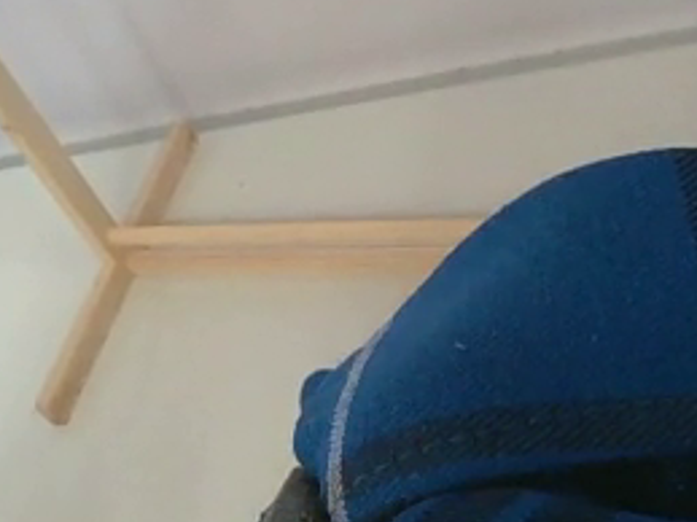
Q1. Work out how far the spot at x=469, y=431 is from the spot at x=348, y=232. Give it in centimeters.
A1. Looks like 61.2 centimeters.

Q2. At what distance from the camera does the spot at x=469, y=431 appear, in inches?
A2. Looks like 4.4 inches.

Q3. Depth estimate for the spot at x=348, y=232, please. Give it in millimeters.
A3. Depth: 722 millimeters.

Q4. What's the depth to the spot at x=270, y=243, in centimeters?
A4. The spot at x=270, y=243 sits about 74.9 centimeters away.

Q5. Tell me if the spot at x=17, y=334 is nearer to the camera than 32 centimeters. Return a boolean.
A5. False

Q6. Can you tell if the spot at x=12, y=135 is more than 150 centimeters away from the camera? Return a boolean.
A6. False

